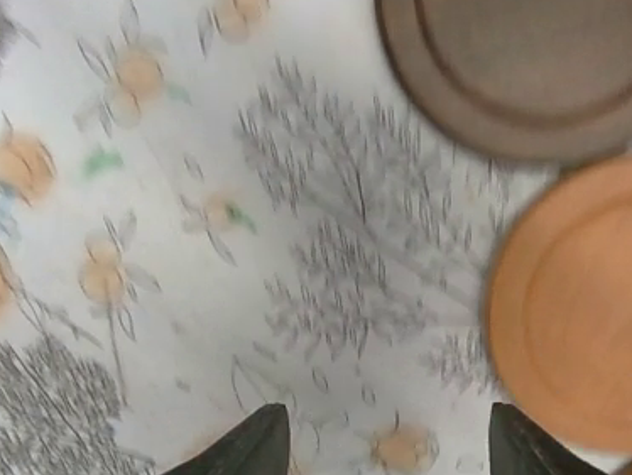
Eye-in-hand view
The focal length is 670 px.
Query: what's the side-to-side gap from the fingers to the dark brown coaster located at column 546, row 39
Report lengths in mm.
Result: Right 40 mm
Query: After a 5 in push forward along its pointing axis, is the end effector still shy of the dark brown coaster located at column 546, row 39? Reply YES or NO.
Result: NO
